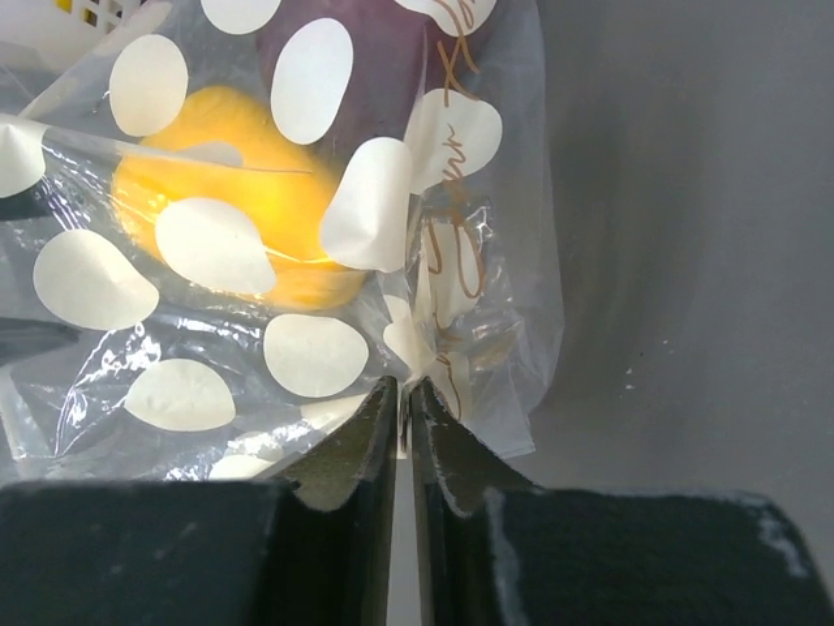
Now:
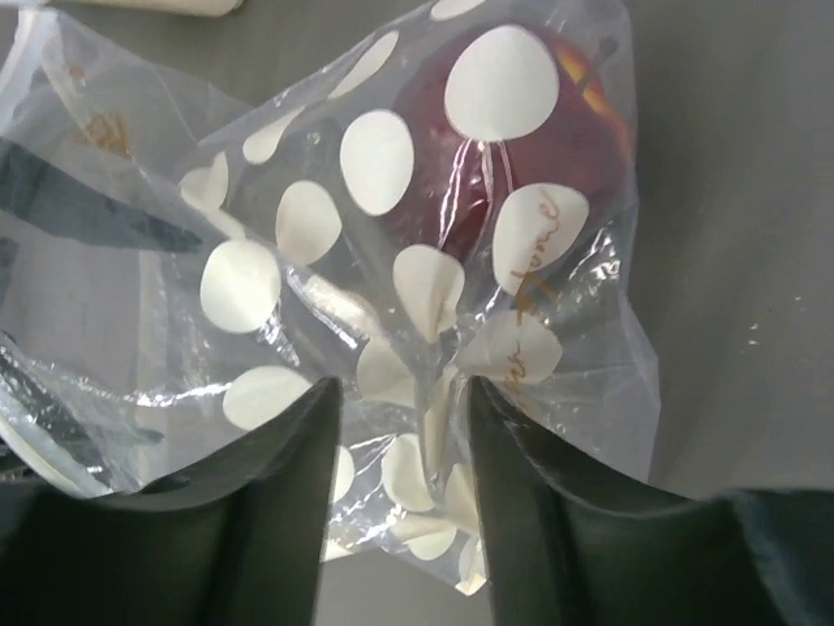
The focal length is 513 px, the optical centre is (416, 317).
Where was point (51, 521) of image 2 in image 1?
on the gripper
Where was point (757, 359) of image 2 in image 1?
[634, 403]
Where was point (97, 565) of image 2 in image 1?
on the gripper
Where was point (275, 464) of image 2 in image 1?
on the gripper
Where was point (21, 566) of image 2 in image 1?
on the gripper
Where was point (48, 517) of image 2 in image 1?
on the gripper
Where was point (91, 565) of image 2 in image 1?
on the gripper
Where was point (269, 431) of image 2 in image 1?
on the gripper
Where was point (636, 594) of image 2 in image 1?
on the gripper
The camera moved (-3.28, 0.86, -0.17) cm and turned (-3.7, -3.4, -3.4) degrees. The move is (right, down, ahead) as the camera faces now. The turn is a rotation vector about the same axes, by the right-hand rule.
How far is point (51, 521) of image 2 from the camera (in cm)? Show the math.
In image 1: it moves with the camera, so can't triangulate
Depth ≈ 3.5 cm
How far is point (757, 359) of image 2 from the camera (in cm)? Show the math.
In image 1: (634, 403)
Lens distortion: small
With the camera's turn undone = (634, 403) rotated by (3.7, 3.4, 3.4) degrees = (664, 385)
Parallax in x = 664 − 757 = -93 px
Pixels from centre = 664 − 416 = 248 px
Depth = (focal length × move right − pixels from centre × move ahead) ÷ parallax = (513 × (-3.28) − 248 × (-0.17)) ÷ (-93) = (-1682.64 − (-42.16)) ÷ (-93) = -1640.48 ÷ (-93) = 17.6 cm
